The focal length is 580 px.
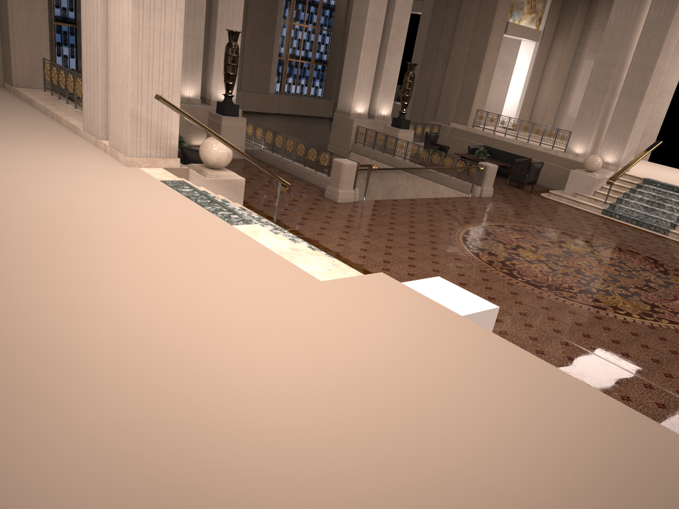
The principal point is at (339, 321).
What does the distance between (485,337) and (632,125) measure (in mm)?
14561

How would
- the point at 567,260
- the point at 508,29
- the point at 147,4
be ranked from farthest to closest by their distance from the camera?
the point at 508,29 > the point at 567,260 > the point at 147,4

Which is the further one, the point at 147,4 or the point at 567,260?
the point at 567,260

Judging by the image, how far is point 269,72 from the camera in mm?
22988

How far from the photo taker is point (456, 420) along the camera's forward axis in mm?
3530

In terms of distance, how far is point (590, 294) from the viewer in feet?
30.6

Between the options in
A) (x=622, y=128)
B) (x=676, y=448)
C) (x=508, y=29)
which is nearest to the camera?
(x=676, y=448)

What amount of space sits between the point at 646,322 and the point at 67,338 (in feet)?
26.0

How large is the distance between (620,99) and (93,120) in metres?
14.3

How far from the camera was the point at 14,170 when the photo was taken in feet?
22.1

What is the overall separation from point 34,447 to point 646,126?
77.7 ft

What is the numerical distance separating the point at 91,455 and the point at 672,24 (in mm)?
17888

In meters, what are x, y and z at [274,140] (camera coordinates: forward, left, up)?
(14.16, 1.58, 4.40)

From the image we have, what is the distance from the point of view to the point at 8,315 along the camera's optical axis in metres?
3.76

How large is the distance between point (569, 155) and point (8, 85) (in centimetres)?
1487

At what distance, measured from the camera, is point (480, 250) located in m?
10.5

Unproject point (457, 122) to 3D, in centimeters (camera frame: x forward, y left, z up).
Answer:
(2084, -422, 711)

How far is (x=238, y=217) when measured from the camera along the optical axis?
6.56m

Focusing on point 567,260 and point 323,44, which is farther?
point 323,44

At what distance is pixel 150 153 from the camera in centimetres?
790

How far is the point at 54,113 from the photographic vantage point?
9.75 metres

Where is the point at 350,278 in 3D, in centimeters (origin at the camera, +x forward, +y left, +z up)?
(541, -10, 40)

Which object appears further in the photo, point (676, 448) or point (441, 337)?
point (441, 337)
